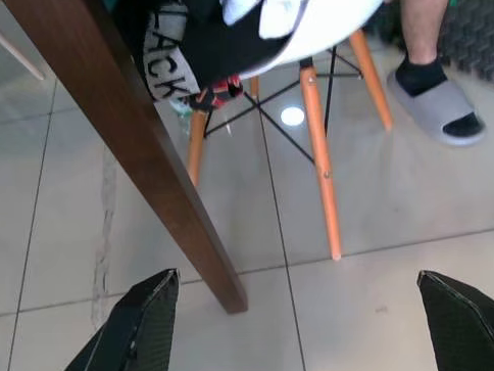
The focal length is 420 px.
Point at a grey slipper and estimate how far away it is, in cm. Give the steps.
Position in the image: (443, 104)
Edges: (415, 122), (458, 87)
Size in pixels = sqrt((458 - 415)^2 + (122 - 87)^2) = 55 px
Real size ≈ 13.1 cm
Depth = focal length * real size / size in pixels = 420 * 13.1 / 55 = 100.0 cm
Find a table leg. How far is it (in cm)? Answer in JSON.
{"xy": [68, 25], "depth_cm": 24.5}
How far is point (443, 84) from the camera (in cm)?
95.4
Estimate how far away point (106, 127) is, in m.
0.329
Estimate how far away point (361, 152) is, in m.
0.915
